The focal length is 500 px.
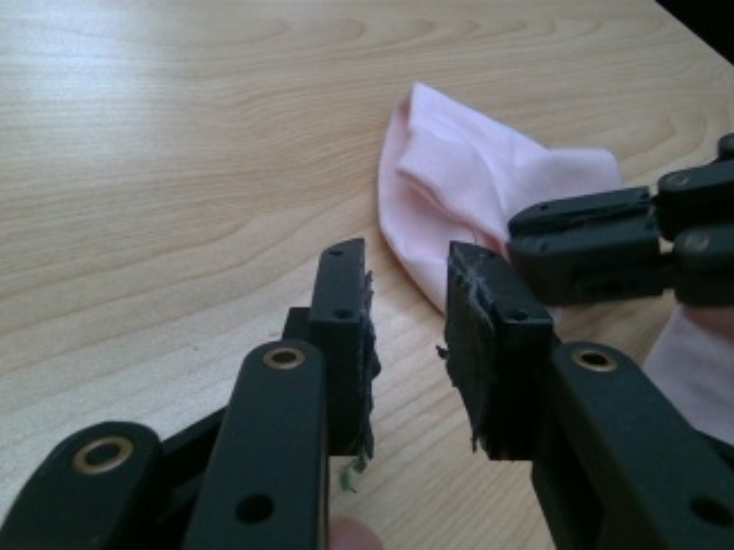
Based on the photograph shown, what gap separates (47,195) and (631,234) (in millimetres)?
149

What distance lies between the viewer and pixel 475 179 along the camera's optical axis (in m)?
0.159

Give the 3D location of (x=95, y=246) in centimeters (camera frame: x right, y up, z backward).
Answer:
(-6.8, 0.7, -12.2)

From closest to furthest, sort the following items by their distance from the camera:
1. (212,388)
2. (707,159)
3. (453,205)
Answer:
(212,388) → (453,205) → (707,159)

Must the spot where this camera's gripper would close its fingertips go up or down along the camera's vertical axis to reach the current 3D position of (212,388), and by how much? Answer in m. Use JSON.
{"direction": "down", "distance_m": 0.019}

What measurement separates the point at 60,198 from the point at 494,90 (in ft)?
0.657

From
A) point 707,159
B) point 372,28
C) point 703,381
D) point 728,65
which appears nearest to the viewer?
point 703,381

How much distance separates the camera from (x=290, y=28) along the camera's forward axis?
0.691 ft

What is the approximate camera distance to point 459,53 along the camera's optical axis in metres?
0.256

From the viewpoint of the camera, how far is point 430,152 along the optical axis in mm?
157

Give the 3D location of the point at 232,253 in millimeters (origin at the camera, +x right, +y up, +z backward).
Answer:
(-37, 6, -136)

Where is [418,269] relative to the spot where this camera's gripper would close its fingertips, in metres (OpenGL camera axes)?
(0.008, 0.009, -0.036)

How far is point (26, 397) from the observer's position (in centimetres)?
9.9

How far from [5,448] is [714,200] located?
0.178 metres

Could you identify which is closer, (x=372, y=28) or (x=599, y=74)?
(x=372, y=28)

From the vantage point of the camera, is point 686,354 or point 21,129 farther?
point 686,354

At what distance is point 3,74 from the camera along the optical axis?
141 mm

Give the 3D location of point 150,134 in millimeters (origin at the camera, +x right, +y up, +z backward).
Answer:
(-66, 43, -149)

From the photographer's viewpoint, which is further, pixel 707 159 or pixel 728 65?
pixel 728 65

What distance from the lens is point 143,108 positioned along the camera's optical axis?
154 millimetres

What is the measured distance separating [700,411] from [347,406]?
5.92 inches

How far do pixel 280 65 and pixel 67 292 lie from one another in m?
0.122

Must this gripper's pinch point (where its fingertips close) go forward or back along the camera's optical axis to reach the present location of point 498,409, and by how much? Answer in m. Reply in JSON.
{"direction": "back", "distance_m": 0.040}

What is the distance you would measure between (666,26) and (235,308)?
1.592 ft

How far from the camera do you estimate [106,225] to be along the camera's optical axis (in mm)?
127

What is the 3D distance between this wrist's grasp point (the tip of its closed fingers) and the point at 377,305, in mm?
32

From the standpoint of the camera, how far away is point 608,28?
371 millimetres
